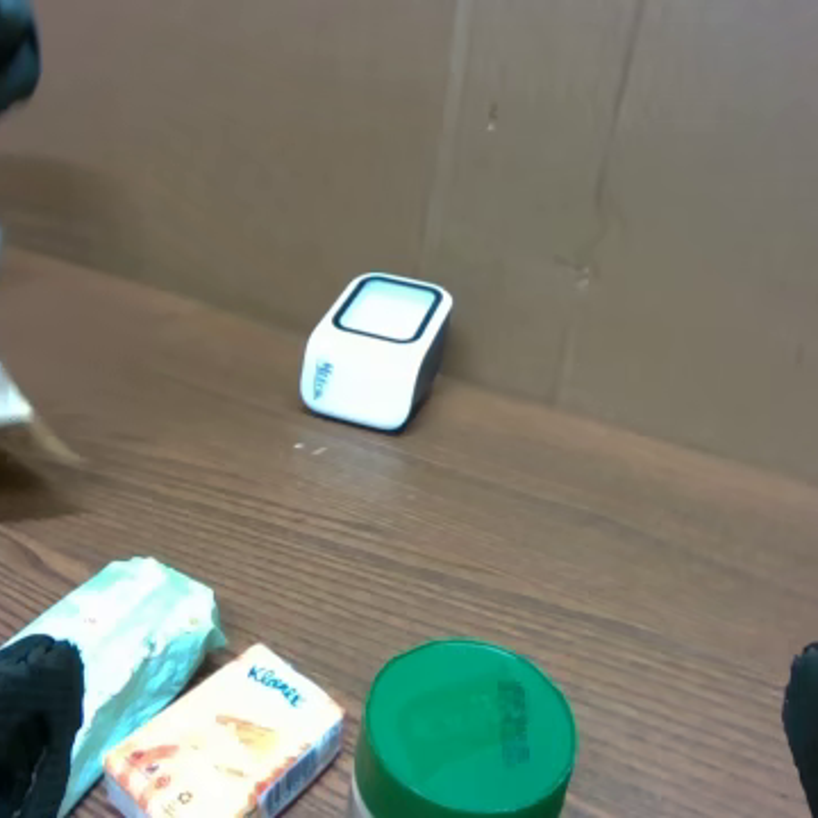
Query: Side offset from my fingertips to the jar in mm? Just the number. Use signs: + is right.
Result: 8
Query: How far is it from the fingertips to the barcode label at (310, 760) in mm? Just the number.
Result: 212
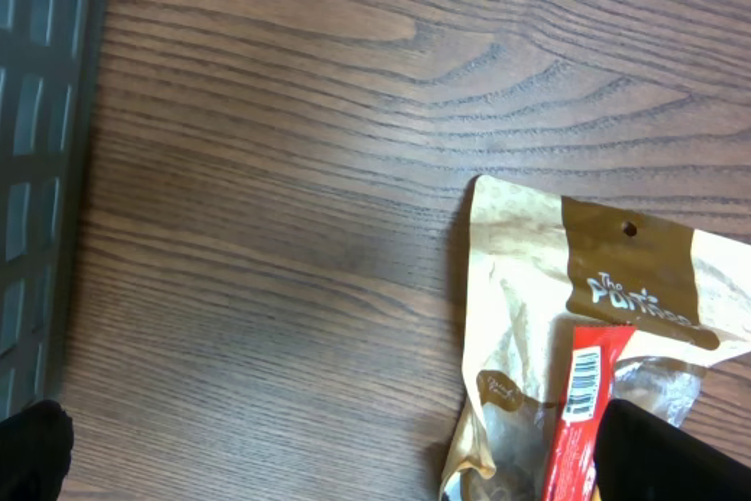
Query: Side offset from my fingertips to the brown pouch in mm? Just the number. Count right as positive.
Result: 116
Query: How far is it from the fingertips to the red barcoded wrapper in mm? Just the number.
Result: 157
